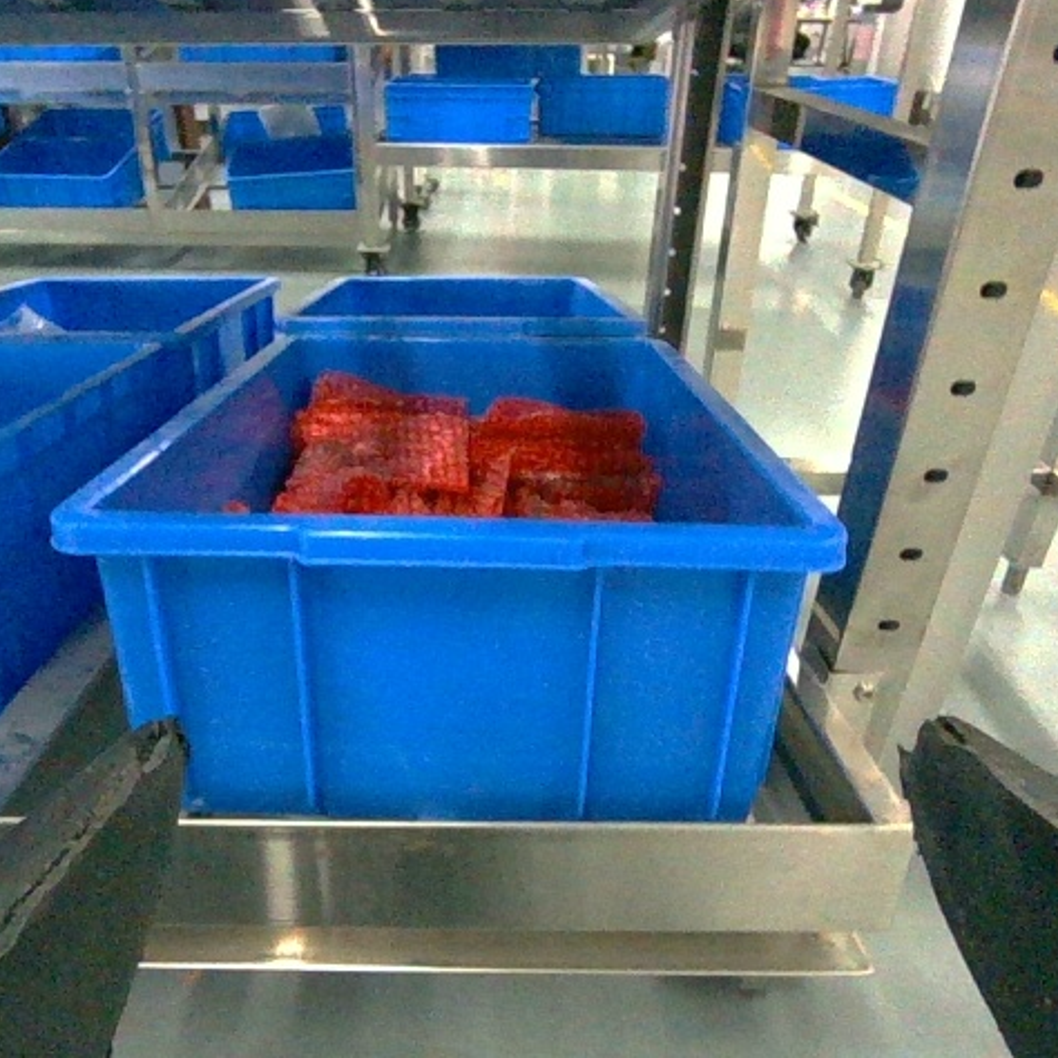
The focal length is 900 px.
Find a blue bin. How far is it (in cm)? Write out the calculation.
Position in the image: (505, 668)
Opposite edges: (103, 579), (804, 579)
Span in the image = 804 - 103 = 701 px
Actual span: about 31.5 cm
Depth = focal length * actual span / span in the image = 900 * 31.5 / 701 = 40.4 cm
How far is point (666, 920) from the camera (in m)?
0.442
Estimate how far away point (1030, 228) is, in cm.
42.7
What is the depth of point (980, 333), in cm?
45.2
